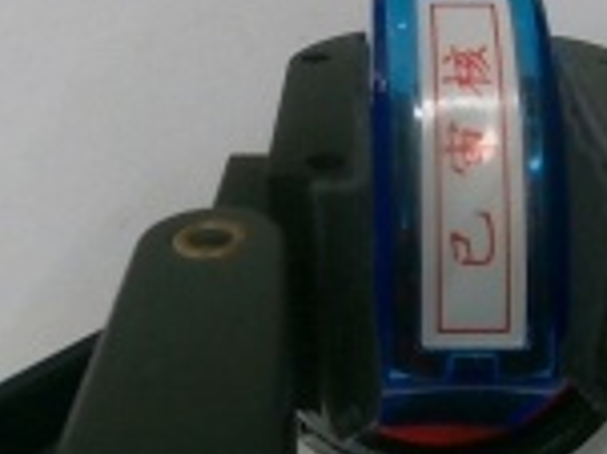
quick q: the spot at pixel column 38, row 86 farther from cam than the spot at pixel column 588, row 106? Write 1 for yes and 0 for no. 1
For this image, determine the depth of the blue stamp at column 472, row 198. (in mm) around 100 millimeters
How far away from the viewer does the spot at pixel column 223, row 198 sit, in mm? around 95 millimeters
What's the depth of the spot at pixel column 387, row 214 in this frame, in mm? around 102 millimeters
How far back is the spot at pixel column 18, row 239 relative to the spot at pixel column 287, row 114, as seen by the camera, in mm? around 70 millimeters
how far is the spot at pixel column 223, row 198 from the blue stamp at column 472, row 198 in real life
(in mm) around 29 millimeters
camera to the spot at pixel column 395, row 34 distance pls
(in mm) around 108 millimeters
